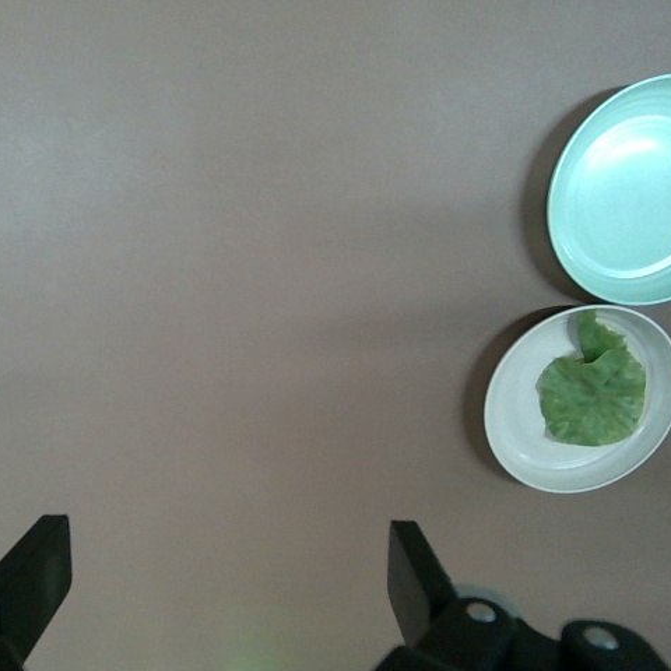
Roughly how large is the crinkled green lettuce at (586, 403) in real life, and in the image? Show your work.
True span ≈ 11.5 cm
Edge pixels: (563, 442), (624, 344)
Span in pixels = √((624 - 563)² + (442 - 344)²) = 115 px
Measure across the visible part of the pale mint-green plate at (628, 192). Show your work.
True span ≈ 18.9 cm
Edge pixels: (627, 88), (627, 304)
Span in pixels = 304 - 88 = 216 px
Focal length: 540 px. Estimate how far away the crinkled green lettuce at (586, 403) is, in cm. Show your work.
Distance from the camera = focal length × true span / span in pixels = 540 × 11.5 / 115 = 54.0 cm
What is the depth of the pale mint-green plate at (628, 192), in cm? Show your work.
Distance from the camera = focal length × true span / span in pixels = 540 × 18.9 / 216 = 47.2 cm
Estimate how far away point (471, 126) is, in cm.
47.8
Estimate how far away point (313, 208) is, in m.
0.489
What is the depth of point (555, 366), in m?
0.535
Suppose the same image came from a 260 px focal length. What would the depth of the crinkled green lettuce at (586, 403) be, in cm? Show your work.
Distance from the camera = focal length × true span / span in pixels = 260 × 11.5 / 115 = 26.0 cm
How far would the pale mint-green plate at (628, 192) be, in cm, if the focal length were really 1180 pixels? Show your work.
Distance from the camera = focal length × true span / span in pixels = 1180 × 18.9 / 216 = 103.2 cm
